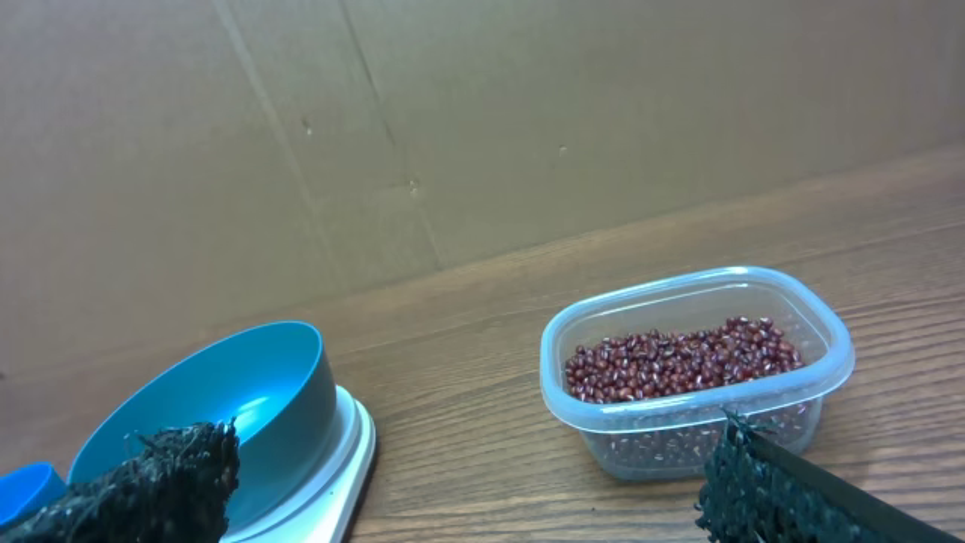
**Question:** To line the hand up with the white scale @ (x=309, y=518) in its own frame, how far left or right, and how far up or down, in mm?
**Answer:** To line the gripper up with the white scale @ (x=309, y=518) in its own frame, it should move 109 mm to the left and 204 mm down.

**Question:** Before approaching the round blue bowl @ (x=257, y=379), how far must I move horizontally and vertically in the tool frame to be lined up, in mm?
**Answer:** To center the round blue bowl @ (x=257, y=379) on the tool axis, the gripper moves 186 mm to the left and 180 mm down.

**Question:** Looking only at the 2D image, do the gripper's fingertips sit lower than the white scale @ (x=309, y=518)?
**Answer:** No.

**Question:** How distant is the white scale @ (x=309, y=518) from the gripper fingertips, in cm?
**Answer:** Distance from the claw tips to the white scale @ (x=309, y=518) is estimated at 27.3 cm.

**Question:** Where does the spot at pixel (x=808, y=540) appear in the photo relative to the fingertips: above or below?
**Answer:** In the photo, the spot at pixel (x=808, y=540) is below the fingertips.

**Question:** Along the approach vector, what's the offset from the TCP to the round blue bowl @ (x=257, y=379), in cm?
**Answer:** The round blue bowl @ (x=257, y=379) lies ahead of the gripper tips, along the gripper axis, by 25.7 cm.

